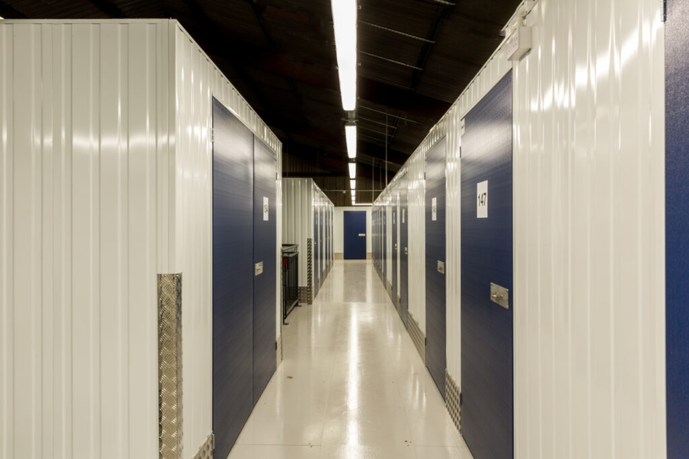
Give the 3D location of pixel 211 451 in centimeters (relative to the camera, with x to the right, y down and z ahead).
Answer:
(-84, 141, 216)

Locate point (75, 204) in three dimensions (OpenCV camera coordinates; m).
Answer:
(-1.37, -0.12, 1.73)

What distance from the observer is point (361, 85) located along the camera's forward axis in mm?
6035

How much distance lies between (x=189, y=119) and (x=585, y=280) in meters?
2.02

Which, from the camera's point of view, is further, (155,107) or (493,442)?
(493,442)

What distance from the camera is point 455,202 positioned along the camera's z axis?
9.57ft

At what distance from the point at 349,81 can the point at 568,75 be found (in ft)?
7.15

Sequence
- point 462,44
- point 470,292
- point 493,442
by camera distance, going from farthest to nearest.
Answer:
point 462,44
point 470,292
point 493,442

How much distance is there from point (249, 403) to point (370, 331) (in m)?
2.95

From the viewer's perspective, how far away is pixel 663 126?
0.95 metres

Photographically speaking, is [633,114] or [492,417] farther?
[492,417]

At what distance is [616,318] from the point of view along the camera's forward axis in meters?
1.11

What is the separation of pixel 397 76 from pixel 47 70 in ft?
16.4

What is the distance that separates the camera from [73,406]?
5.66 feet

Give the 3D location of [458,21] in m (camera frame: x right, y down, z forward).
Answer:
(1.35, -2.46, 4.02)

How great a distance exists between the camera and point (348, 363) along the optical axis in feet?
14.0

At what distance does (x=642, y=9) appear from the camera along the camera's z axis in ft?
3.35

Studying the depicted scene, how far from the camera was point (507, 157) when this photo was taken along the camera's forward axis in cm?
195

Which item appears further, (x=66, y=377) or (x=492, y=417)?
(x=492, y=417)

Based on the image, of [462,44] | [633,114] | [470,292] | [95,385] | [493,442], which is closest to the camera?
[633,114]

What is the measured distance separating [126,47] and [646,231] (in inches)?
91.7

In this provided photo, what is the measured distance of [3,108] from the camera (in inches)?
69.1

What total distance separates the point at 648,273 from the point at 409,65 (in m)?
5.06
